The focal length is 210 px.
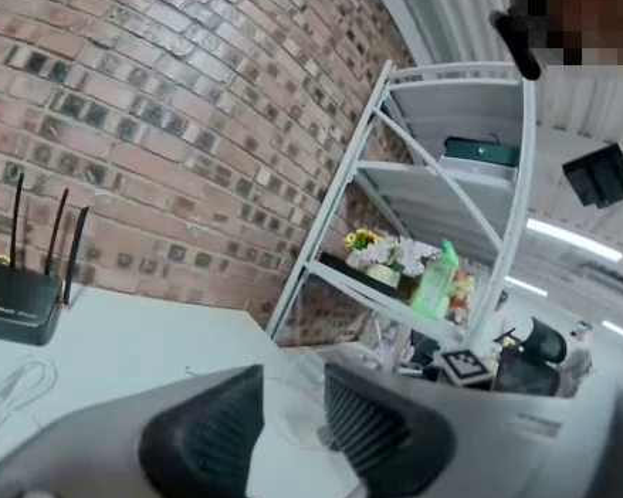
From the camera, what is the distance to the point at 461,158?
0.584 metres

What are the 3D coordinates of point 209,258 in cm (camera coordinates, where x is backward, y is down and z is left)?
(-57.8, 2.7, 29.8)

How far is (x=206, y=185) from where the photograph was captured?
20.19 inches

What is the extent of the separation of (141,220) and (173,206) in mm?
89

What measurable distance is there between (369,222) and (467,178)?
0.589 metres

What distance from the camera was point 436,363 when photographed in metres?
0.237

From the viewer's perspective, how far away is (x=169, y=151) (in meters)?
0.422

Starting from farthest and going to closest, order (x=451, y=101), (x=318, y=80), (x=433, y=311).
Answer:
(x=451, y=101) > (x=318, y=80) > (x=433, y=311)

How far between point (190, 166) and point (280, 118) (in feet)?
1.020

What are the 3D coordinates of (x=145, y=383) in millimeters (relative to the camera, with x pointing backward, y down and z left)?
(-240, 216, 260)

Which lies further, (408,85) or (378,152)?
(378,152)

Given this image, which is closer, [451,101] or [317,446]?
[317,446]

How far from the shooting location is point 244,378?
8.2 cm

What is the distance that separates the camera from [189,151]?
0.456 m

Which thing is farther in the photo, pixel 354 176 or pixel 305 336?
pixel 305 336

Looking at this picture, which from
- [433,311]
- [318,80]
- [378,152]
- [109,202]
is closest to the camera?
[109,202]

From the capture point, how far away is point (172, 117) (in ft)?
1.314

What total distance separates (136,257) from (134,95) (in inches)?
15.42

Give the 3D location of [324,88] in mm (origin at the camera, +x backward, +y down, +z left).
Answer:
(-667, -569, -58)

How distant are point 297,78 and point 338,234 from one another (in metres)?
0.626

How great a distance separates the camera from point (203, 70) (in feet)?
1.332

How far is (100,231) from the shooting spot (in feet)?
1.166

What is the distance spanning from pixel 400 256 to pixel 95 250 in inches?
33.30
